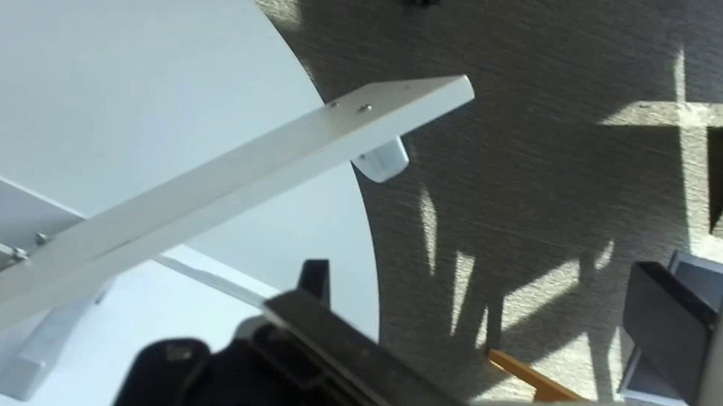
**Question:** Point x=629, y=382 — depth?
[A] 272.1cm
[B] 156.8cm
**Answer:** B

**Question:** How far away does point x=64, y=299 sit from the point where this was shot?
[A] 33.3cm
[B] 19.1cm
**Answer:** B

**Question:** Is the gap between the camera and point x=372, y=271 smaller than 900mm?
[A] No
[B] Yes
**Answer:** B

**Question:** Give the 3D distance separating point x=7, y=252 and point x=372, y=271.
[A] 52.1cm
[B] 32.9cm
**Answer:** B

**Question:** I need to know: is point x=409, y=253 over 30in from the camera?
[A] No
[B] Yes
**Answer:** B

